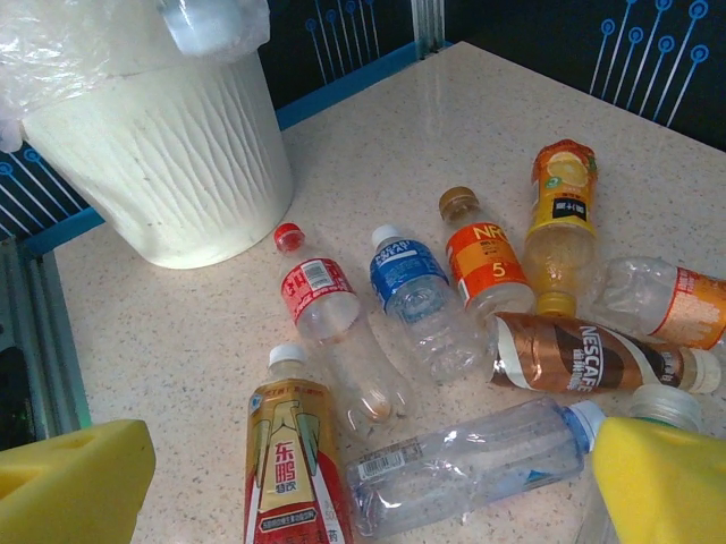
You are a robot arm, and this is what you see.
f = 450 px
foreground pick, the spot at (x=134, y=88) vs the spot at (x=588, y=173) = The spot at (x=134, y=88).
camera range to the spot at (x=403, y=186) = 53.9 cm.
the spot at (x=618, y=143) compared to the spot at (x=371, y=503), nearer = The spot at (x=371, y=503).
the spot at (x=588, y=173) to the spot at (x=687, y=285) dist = 14.4 cm.
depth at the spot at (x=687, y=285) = 33.1 cm.
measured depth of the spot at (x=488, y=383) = 37.0 cm.
